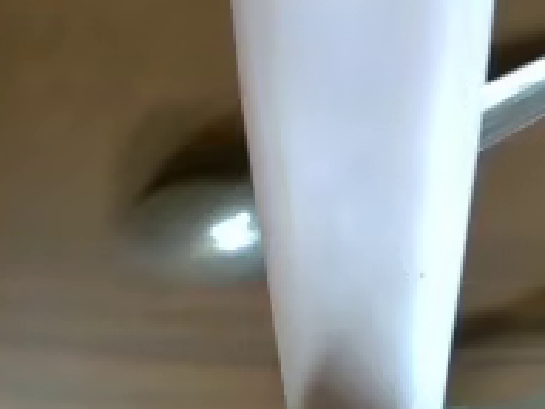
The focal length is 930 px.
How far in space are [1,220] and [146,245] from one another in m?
0.03

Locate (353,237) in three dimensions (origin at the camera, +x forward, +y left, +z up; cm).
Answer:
(8.0, -0.7, -0.3)

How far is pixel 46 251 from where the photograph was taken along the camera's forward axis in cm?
21.4

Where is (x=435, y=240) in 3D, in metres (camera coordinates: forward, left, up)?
(0.080, -0.014, -0.003)

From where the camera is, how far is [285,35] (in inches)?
2.94

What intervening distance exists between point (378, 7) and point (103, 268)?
152mm

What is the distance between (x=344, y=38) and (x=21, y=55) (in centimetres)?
14.0

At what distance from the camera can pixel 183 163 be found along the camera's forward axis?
0.20m

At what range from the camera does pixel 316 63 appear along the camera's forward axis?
7.5cm

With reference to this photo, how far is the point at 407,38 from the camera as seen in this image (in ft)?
0.24

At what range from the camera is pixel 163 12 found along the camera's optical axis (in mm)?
193

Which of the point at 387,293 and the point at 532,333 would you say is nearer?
the point at 387,293

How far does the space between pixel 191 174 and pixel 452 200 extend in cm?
12.9

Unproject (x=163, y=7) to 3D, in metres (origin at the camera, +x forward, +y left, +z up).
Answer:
(0.193, 0.022, 0.040)

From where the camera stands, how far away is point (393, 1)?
0.236 ft

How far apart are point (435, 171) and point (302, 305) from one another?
0.057 feet

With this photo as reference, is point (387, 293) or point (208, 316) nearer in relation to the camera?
point (387, 293)

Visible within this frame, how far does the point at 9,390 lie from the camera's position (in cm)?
22.7

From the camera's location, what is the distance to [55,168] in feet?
0.68

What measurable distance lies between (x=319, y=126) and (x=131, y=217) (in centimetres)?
13.6
